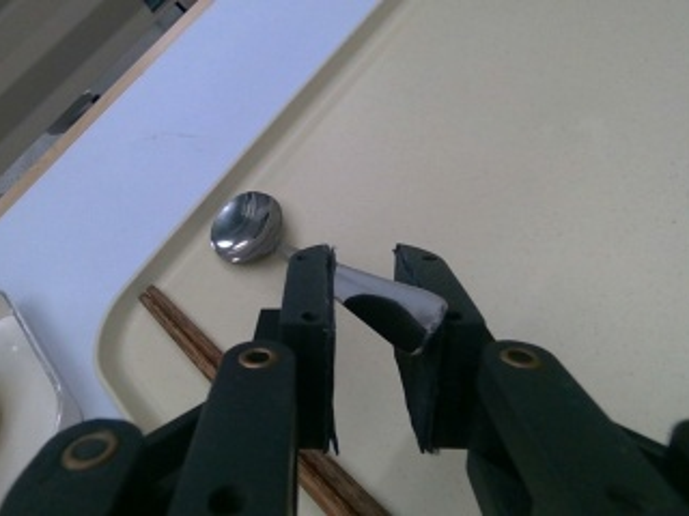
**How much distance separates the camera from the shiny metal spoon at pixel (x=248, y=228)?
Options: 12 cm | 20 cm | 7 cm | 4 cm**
20 cm

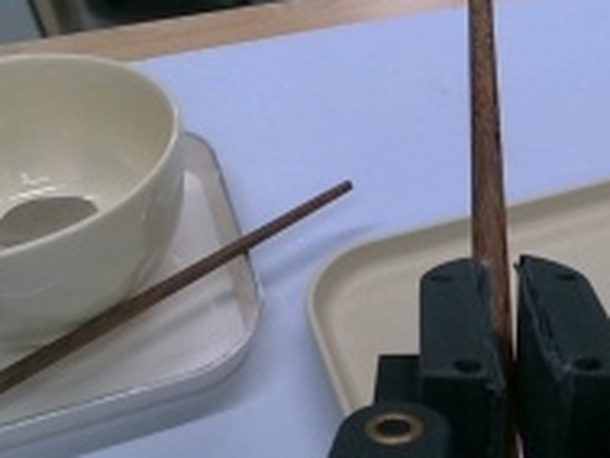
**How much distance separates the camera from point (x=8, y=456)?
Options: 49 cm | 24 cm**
24 cm

